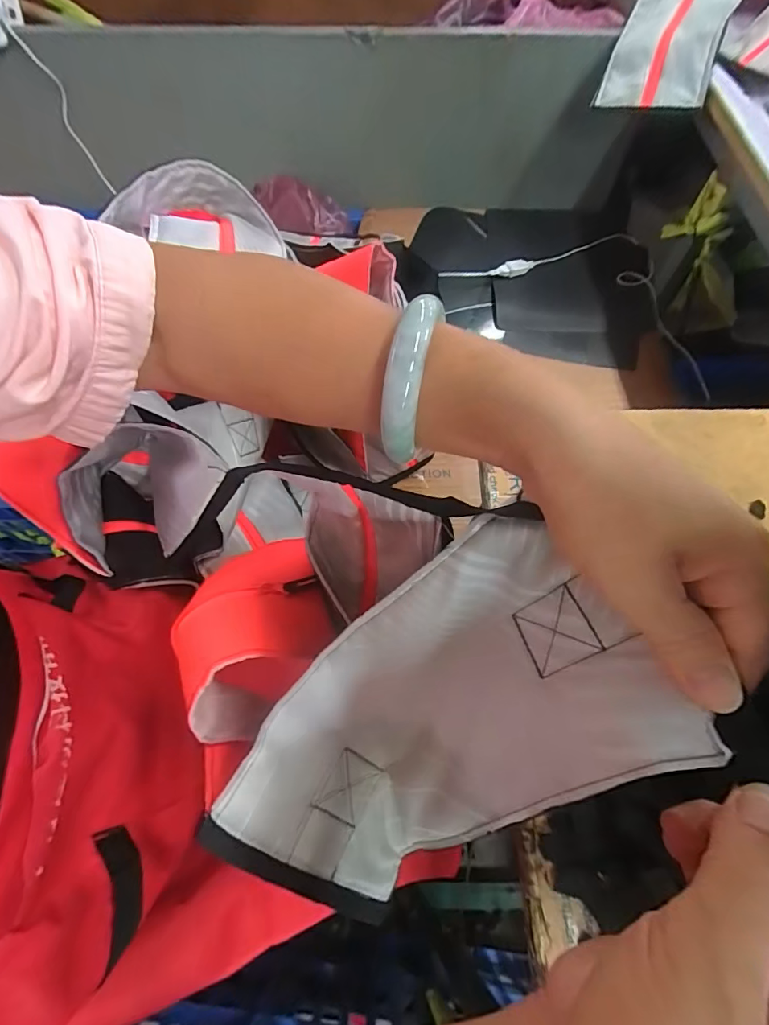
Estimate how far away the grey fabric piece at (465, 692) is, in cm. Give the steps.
Endpoints: (250, 870), (590, 587)
Actual size ≈ 22.4 cm
Size in pixels = √((590 - 250)² + (870 - 587)²) = 442 px
Focal length ≈ 460 px
Depth = focal length · actual size / size in pixels = 460 · 22.4 / 442 = 23.3 cm
